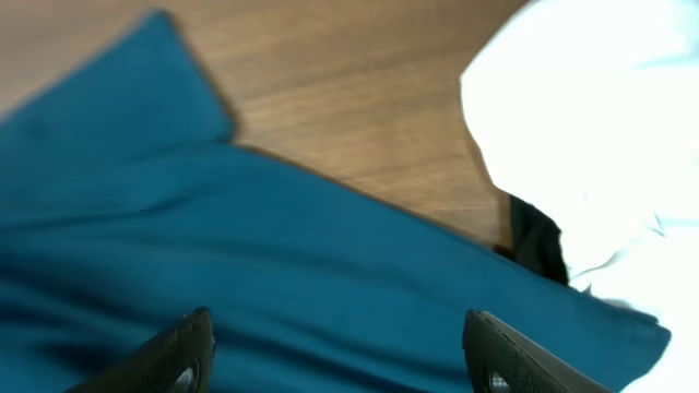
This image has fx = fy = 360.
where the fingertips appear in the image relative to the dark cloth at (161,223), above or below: below
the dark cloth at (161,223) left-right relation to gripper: left
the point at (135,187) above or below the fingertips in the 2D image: above
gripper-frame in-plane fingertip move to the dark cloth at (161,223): left: 7.4 inches, down: 4.0 inches
